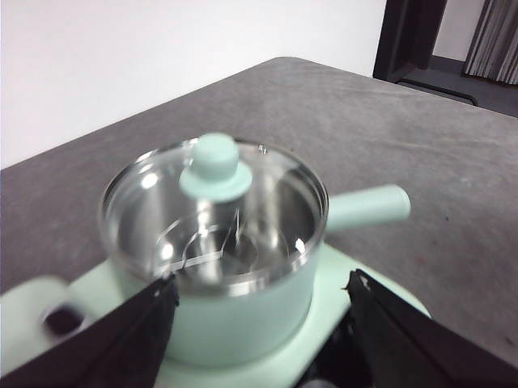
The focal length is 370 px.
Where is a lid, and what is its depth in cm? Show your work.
Location: (200, 229)
Edge pixels: (106, 190), (317, 242)
Apparent span = sqrt((317 - 106)**2 + (242 - 190)**2) = 217 px
Physical span ~ 15.0 cm
Distance = focal length * physical span / apparent span = 370 * 15.0 / 217 = 25.6 cm
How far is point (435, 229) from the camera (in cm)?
45.4
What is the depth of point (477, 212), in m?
0.481
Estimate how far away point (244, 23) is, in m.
0.804
